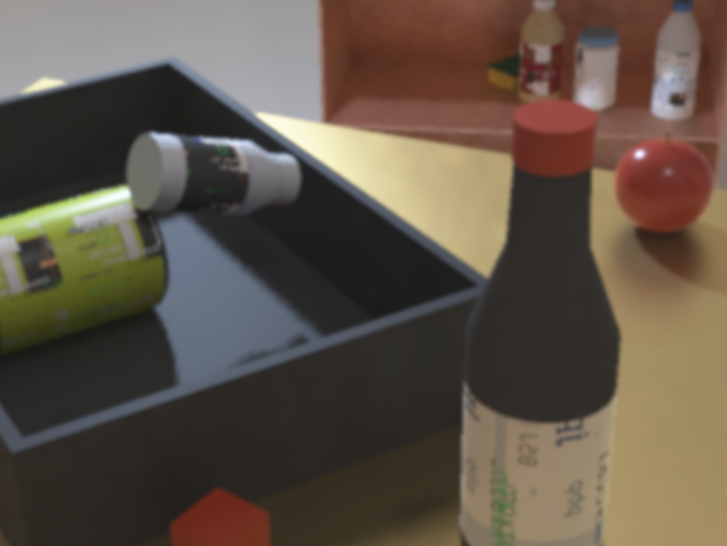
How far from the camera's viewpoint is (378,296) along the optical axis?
847 mm

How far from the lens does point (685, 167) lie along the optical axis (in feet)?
3.02

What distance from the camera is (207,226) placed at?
96.1 cm

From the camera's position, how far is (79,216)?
0.82 m

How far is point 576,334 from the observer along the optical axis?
22.37 inches

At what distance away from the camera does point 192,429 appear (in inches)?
26.76

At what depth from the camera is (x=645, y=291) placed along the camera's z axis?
0.89m

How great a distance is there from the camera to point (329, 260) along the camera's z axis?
0.89 m
